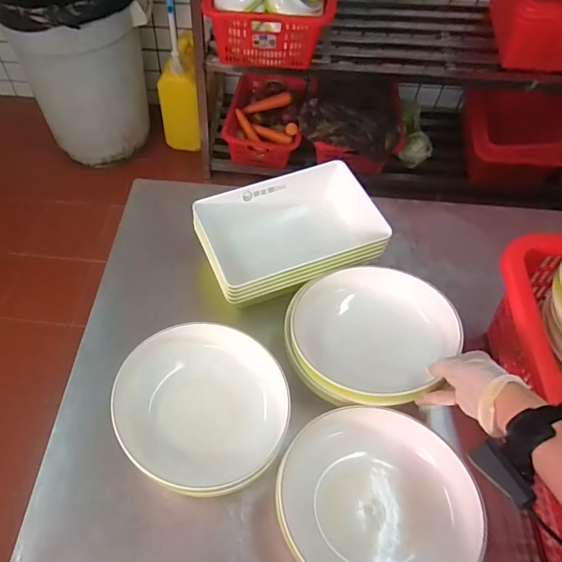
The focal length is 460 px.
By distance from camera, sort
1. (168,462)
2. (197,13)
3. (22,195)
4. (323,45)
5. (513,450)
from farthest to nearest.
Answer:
(22,195)
(323,45)
(197,13)
(168,462)
(513,450)

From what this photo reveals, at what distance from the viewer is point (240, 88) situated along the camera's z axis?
2082mm

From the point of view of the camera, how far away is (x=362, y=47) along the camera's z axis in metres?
2.112

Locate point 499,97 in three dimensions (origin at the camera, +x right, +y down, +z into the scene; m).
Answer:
(0.792, -0.672, 1.909)

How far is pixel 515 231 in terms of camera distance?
95.5 cm

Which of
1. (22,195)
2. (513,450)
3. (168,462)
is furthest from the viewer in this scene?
(22,195)

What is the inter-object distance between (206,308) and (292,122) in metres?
1.380

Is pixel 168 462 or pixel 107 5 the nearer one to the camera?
pixel 168 462

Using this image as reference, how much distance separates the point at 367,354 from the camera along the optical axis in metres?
0.761

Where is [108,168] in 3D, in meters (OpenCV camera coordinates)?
(-0.819, -0.520, 2.129)

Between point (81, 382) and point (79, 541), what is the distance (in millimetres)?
235

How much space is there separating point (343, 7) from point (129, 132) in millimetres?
998

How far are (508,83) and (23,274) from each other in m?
2.005

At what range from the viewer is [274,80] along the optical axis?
2.128m

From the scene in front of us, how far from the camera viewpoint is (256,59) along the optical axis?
1616 mm

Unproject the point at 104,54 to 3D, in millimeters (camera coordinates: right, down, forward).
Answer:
(-690, -869, 1787)

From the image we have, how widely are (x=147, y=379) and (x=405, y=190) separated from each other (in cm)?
165.2

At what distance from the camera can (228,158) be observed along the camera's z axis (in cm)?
204.9

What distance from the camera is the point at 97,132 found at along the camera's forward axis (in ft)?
6.262

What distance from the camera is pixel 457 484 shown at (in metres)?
0.610

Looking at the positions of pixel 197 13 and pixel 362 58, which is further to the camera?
pixel 362 58

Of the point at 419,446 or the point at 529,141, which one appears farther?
the point at 529,141

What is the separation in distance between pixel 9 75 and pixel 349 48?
167.3cm
